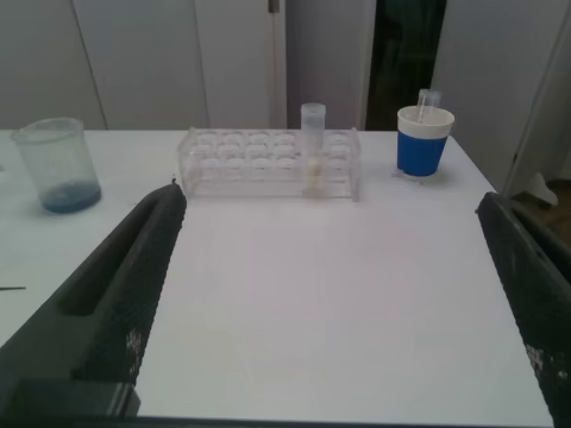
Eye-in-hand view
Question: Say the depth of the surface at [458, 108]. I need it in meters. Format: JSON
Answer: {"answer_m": 1.545}

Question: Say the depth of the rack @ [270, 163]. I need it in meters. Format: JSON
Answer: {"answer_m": 0.509}

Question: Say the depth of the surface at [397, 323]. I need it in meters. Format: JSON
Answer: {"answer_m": 0.346}

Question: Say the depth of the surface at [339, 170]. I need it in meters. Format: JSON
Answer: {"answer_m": 0.508}

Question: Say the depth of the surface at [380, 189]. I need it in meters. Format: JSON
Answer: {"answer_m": 0.539}

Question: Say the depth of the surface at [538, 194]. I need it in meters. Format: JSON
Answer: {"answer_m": 1.686}

